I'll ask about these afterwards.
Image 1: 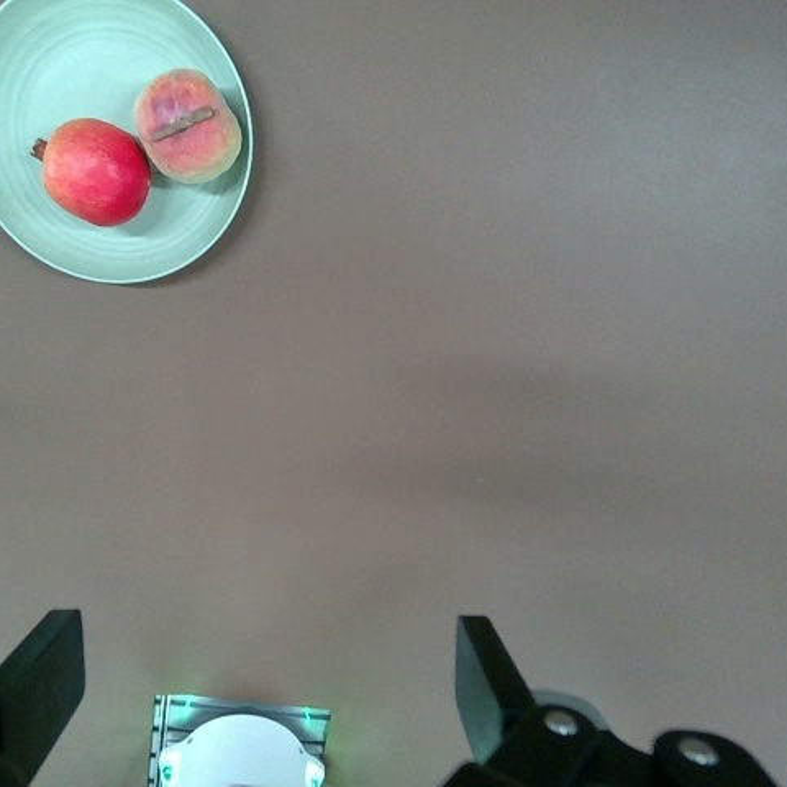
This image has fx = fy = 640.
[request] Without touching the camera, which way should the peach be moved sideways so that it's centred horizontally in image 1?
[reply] Right.
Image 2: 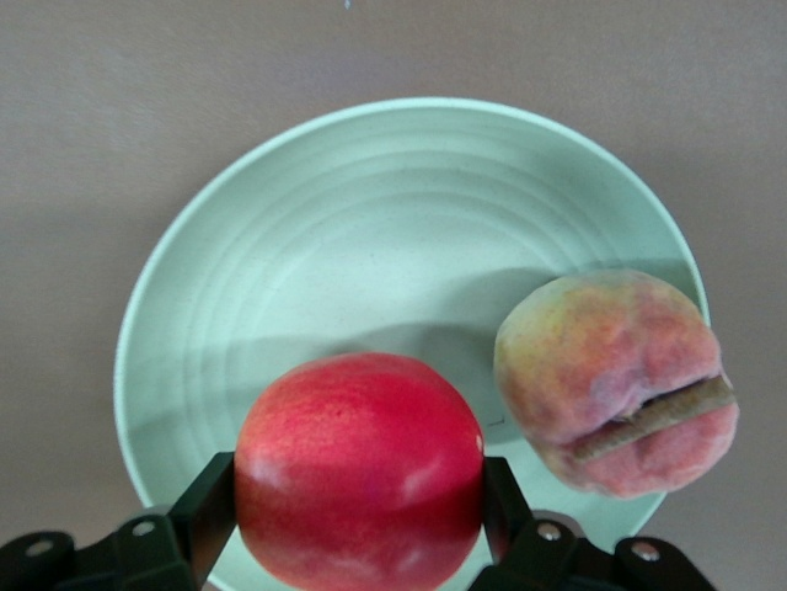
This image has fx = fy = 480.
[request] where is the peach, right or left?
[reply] Right.
